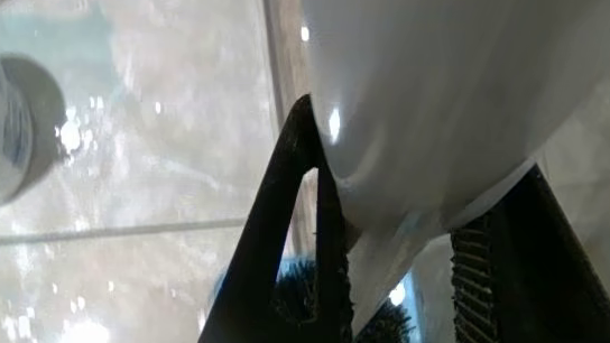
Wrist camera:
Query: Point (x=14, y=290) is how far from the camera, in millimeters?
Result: 500 mm.
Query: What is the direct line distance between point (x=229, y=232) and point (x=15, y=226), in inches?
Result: About 5.8 in.
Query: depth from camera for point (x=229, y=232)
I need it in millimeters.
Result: Estimated at 530 mm.
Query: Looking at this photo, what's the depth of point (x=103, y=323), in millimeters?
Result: I'd estimate 505 mm.
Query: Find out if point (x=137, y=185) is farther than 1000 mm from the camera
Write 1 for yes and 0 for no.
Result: 0
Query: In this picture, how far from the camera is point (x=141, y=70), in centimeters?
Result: I'd say 55.0 cm.
